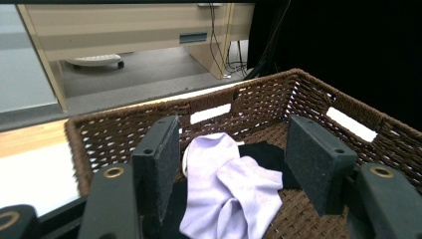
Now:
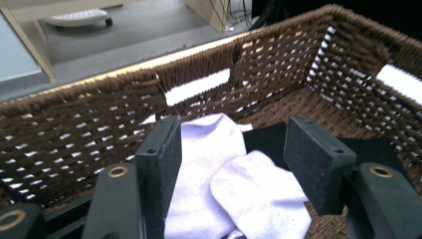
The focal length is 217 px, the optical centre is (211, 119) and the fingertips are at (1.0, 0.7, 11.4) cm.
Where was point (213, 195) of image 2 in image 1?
[218, 178]
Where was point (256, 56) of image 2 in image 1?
[248, 97]
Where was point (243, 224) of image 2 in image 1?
[237, 194]
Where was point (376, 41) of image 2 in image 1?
[323, 92]
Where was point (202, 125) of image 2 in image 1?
[211, 139]
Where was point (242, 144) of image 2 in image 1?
[237, 152]
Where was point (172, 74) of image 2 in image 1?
[197, 103]
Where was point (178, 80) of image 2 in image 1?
[199, 107]
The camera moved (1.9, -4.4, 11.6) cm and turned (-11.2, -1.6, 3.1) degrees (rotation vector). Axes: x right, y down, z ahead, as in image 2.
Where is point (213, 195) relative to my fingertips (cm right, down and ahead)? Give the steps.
Match in image 1: (218, 178)
Lens distortion: small
Corrected for the turn = (218, 178) rotated by (11.2, 1.6, -3.1) degrees = (226, 134)
Shift in y = 134 - 195 = -61 px
Pixels from centre = 134 - 119 = 15 px
Depth = (focal length * move down - pixels from centre * move ahead) / shift = (217 * (-4.4) - 15 * 11.6) / (-61) = (-954.8 - 174) / (-61) = -1128.8 / (-61) = 18.5 cm
Right of the camera = (x - centre x) * depth / focal length = (213 - 211) * 18.5 / 217 = 0.2 cm
Down from the camera = (y - centre y) * depth / focal length = (195 - 119) * 18.5 / 217 = 6.5 cm
Offset = (right, down, depth) - fingertips = (0.2, 6.5, 18.5) - (1.0, 0.7, 11.4) = (-0.8, 5.8, 7.1) cm
Would closing now pinch that exact spot? no
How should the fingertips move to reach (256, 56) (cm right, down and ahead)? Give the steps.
Match in image 1: (248, 97)
Lens distortion: small
Corrected for the turn = (248, 97) rotated by (11.2, 1.6, -3.1) degrees = (253, 50)
Shift in y = 50 - 56 = -6 px, too small to triangulate
Depth: about 24.0 cm
Right of the camera = (x - centre x) * depth / focal length = (256 - 211) * 24.0 / 217 = 5.0 cm
Down from the camera = (y - centre y) * depth / focal length = (56 - 119) * 24.0 / 217 = -7.0 cm
Offset = (right, down, depth) - fingertips = (5.0, -7.0, 24.0) - (1.0, 0.7, 11.4) = (4.0, -7.7, 12.6) cm
Would closing now pinch that exact spot? no
